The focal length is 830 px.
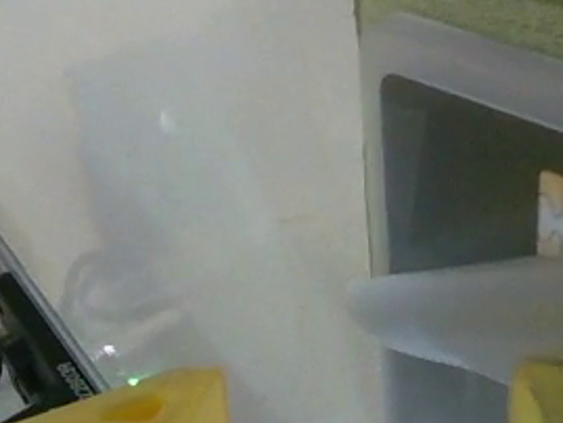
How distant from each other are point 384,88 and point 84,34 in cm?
11.3

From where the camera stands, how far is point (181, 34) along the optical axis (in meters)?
0.153

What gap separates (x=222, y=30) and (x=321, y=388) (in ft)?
0.241

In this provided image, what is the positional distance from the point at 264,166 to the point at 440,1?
2.47 inches

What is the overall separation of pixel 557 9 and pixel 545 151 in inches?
0.59

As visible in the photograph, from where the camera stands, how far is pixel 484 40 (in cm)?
8.6

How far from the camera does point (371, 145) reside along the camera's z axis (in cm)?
11.0

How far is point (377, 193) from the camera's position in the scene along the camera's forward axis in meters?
0.112

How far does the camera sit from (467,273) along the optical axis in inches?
3.92

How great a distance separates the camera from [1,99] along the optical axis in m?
0.296

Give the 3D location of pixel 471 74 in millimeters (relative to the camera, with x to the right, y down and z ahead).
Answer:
(21, -15, 89)

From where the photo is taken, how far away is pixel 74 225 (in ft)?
0.910

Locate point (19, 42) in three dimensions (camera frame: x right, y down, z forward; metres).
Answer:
(-0.077, -0.050, 0.246)

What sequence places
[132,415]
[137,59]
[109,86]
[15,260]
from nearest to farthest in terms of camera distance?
1. [132,415]
2. [137,59]
3. [109,86]
4. [15,260]

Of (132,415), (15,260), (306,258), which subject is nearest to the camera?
(132,415)

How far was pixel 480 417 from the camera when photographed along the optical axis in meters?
0.110

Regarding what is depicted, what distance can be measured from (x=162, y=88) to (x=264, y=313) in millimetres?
51

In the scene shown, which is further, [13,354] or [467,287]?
[13,354]

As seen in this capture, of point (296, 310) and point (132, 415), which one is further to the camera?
point (296, 310)

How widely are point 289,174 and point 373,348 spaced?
3.2 cm

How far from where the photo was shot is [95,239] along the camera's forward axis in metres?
0.266

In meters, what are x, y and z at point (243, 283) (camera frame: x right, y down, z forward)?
(-0.007, 0.015, 0.177)

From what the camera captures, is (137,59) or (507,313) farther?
(137,59)
